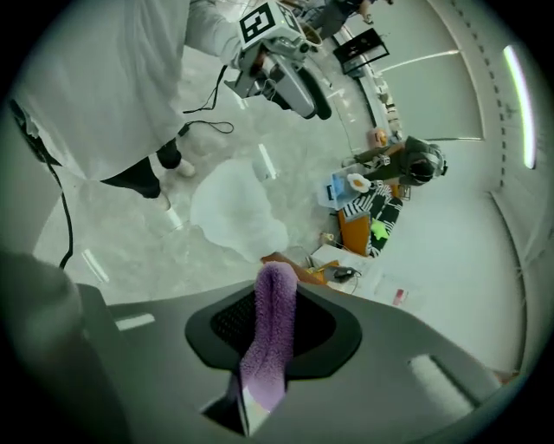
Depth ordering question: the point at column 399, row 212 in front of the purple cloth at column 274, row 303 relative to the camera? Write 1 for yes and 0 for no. 0
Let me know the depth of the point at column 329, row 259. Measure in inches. 57.2 inches
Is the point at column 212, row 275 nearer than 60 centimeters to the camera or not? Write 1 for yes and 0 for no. 0
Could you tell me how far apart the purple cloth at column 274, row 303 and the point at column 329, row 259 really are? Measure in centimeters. 157.1 centimeters
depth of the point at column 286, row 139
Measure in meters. 1.260 meters
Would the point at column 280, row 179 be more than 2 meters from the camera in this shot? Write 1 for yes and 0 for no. 0
